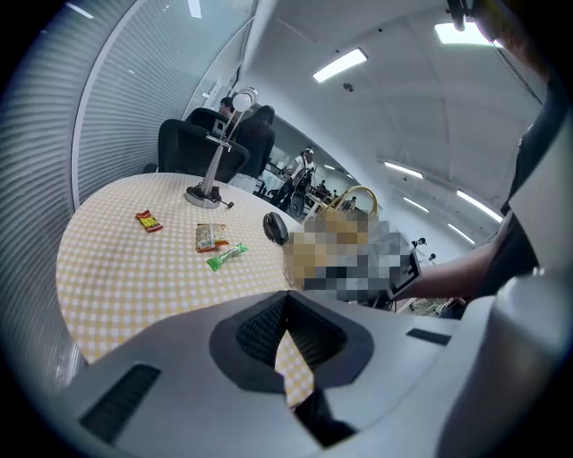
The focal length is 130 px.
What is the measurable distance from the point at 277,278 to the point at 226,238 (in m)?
0.197

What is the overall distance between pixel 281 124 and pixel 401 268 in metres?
4.454

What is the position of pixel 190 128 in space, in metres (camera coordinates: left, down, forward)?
(0.448, -0.465, 0.469)

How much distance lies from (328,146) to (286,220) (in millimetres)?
3903

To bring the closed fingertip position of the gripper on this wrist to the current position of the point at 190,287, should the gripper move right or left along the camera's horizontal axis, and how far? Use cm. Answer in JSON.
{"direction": "left", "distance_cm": 19.3}

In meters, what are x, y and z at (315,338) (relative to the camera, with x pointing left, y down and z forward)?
(-0.019, 0.071, 0.071)

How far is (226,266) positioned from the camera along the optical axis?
12.34 inches

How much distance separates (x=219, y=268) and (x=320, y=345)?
29.3 centimetres

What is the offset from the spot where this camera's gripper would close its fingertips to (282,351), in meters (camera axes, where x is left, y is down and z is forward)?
(0.014, 0.179, 0.090)

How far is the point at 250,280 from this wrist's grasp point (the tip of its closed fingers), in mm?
240

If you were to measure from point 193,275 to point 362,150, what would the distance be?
515.2 centimetres

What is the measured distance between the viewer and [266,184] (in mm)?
2849

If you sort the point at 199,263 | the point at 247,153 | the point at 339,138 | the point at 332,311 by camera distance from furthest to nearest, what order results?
the point at 339,138 → the point at 247,153 → the point at 199,263 → the point at 332,311

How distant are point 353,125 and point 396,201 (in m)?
3.749

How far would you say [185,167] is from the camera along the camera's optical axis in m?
0.625

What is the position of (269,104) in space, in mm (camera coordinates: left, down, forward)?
(394, -3059, 2650)

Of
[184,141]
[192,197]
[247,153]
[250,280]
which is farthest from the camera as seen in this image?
[247,153]

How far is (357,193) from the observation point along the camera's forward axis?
4.847 meters

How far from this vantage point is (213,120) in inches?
20.91

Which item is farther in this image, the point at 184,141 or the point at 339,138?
the point at 339,138

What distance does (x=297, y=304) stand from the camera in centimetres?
9.0

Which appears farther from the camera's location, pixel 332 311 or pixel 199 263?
pixel 199 263

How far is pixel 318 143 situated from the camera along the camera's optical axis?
3.512 metres

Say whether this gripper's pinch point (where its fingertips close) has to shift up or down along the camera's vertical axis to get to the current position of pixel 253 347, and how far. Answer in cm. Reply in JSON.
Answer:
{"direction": "down", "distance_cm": 1.8}

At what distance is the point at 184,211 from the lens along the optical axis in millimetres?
390

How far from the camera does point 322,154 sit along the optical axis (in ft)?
13.162
